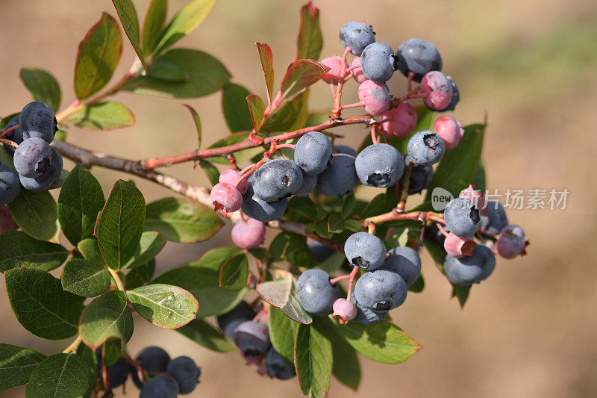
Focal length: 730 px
In the real world, how long is the blueberry located at <470, 266> in m?
0.015 m
Not the length, the width: how wide is the ripe blue blueberry located at <380, 290> in m?
0.013 m
What depth does the camera see the blueberry located at <470, 266> at in m?
0.202 m
Teleop here, how wide is the green leaf located at <121, 224> so I can set the jaws in m?
0.011 m
distance the cluster of blueberries located at <254, 341> and the ripe blue blueberry located at <380, 290>
In m, please.
0.056 m
